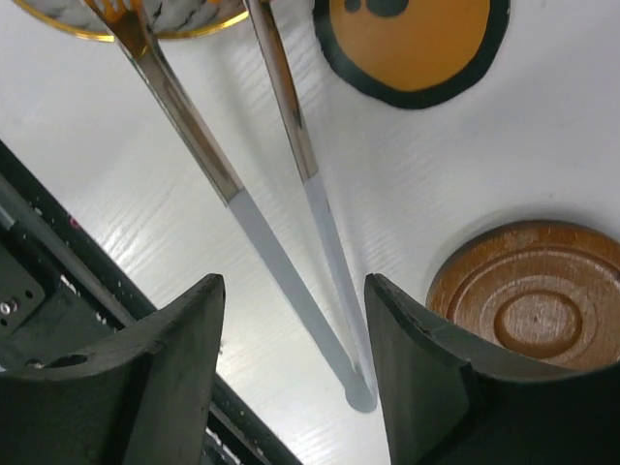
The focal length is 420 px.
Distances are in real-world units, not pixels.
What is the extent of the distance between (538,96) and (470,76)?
31 millimetres

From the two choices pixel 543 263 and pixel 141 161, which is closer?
pixel 543 263

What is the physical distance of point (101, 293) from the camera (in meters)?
0.289

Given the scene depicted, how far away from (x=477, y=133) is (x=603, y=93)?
2.05 inches

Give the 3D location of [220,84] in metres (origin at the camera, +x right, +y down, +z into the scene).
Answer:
(-0.047, -0.077, 0.217)

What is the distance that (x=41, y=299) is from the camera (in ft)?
0.928

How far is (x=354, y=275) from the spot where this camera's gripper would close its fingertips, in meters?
0.093

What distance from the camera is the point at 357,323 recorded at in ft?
0.809

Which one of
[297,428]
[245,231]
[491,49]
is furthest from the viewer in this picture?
[297,428]

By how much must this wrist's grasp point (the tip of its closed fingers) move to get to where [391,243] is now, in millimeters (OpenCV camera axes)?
(50, -11, 76)

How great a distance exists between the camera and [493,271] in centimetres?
21.0

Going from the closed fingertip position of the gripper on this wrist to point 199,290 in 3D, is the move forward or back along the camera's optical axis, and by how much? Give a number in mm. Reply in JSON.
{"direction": "back", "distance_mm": 25}

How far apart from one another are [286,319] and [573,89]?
18.8cm

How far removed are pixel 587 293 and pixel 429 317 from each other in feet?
0.478

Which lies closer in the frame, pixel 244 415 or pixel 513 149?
pixel 513 149

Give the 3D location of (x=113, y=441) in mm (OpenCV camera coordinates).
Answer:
(-29, 31, 61)

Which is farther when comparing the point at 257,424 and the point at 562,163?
the point at 257,424

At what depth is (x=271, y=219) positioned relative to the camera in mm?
237

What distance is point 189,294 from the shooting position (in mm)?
119

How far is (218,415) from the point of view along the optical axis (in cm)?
29.9

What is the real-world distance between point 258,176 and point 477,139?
11.2 cm

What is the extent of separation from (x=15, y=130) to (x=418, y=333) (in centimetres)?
27.7

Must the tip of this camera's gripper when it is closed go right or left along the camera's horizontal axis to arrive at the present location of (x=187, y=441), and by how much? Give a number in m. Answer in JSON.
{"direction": "left", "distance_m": 0.024}

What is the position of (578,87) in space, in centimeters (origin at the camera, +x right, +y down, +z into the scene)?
(11.6, -6.3, 18.4)

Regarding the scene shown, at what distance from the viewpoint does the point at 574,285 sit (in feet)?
0.668

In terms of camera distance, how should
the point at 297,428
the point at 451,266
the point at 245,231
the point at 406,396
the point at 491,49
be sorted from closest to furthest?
the point at 406,396, the point at 491,49, the point at 451,266, the point at 245,231, the point at 297,428

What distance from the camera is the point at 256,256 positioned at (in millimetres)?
247
